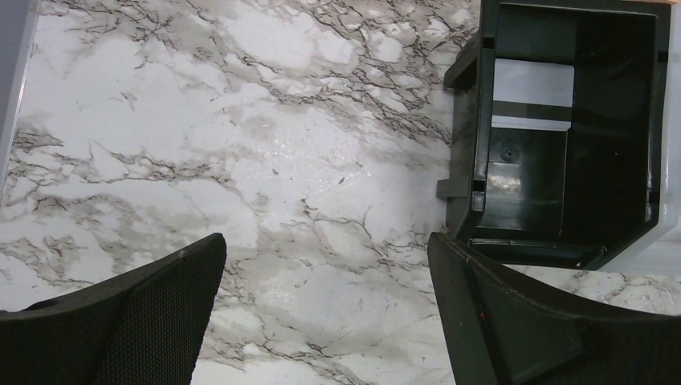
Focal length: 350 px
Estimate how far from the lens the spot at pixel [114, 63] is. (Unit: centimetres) It's 28.8 cm away.
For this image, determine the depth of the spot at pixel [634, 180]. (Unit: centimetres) 22.4 cm.
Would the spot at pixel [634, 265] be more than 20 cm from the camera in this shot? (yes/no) yes
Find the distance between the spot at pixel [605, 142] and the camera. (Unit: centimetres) It's about 25.2 cm away.
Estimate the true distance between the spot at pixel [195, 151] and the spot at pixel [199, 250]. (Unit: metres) Just about 0.191 m.
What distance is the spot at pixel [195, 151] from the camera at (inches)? Looks like 11.4 in.
